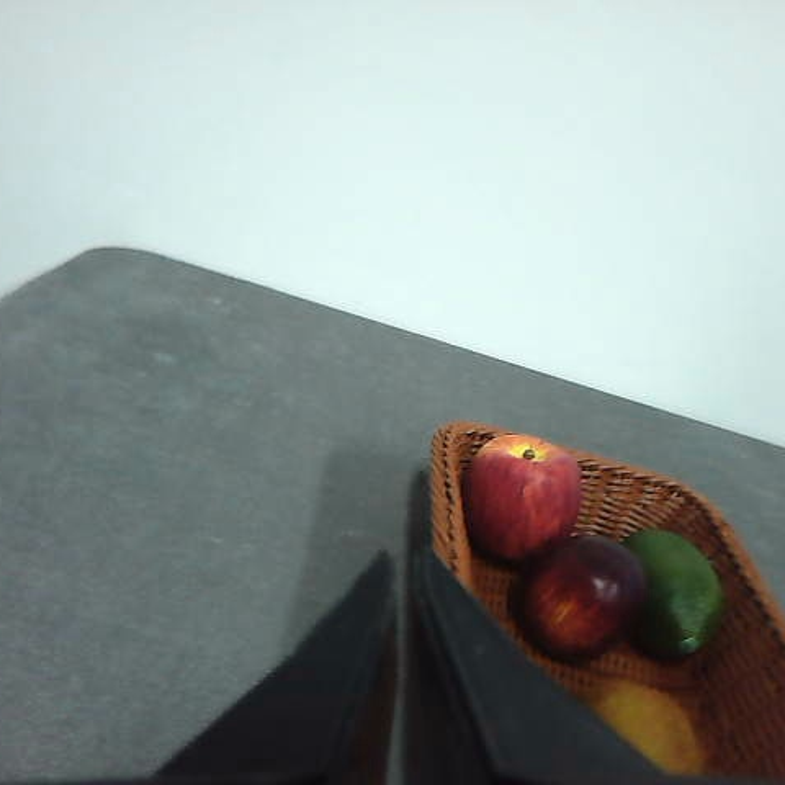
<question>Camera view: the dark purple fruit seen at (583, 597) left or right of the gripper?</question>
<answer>Right</answer>
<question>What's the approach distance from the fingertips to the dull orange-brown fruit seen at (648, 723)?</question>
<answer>~13 centimetres</answer>
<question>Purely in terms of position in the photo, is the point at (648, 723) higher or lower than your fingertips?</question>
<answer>Lower</answer>
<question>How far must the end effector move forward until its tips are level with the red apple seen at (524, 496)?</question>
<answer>~26 centimetres</answer>
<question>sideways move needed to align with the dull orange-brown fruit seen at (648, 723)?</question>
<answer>Right by 10 centimetres</answer>
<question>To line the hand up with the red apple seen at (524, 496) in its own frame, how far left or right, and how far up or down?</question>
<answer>Right by 6 centimetres, down by 13 centimetres</answer>
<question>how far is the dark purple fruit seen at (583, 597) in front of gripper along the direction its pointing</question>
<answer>~20 centimetres</answer>
